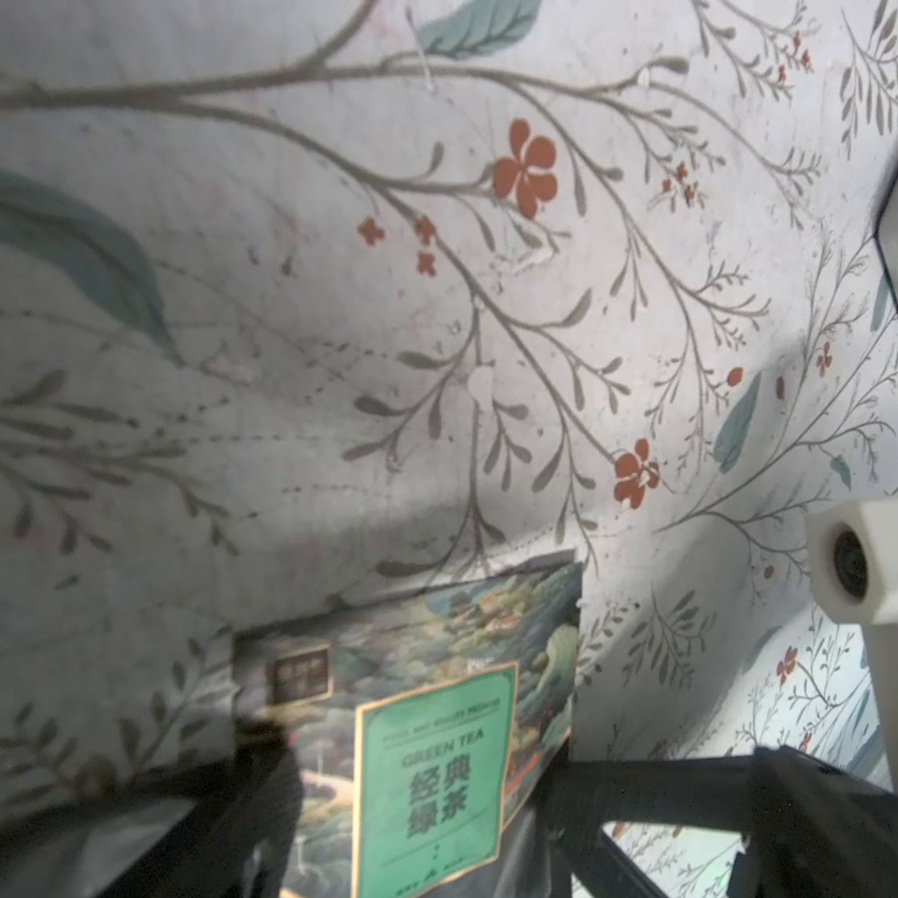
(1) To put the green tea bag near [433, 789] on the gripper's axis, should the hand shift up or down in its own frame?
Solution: down
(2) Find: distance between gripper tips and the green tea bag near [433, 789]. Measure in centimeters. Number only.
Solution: 3.5
